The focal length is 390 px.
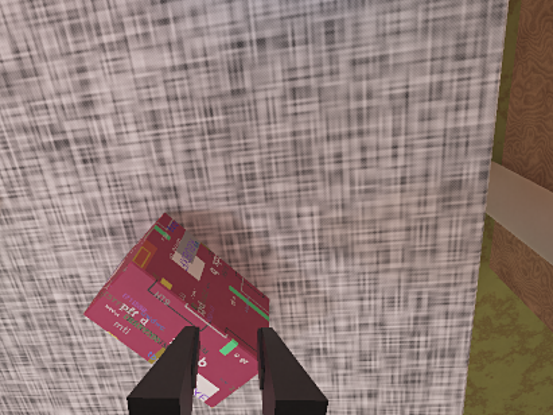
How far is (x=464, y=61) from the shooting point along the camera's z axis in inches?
7.36

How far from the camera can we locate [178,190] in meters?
0.208

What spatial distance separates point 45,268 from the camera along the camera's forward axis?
0.744ft

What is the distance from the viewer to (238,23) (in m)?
0.178

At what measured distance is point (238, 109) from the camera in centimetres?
19.3

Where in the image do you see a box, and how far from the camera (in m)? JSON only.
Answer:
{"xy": [179, 298], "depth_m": 0.169}

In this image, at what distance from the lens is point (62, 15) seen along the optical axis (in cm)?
17.5

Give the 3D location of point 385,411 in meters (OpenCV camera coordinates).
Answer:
(0.071, 0.136, 0.269)

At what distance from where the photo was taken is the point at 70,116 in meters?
0.192

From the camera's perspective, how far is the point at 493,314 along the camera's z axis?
1.039 metres

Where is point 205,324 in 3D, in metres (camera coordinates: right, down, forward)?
(-0.033, 0.053, 0.174)
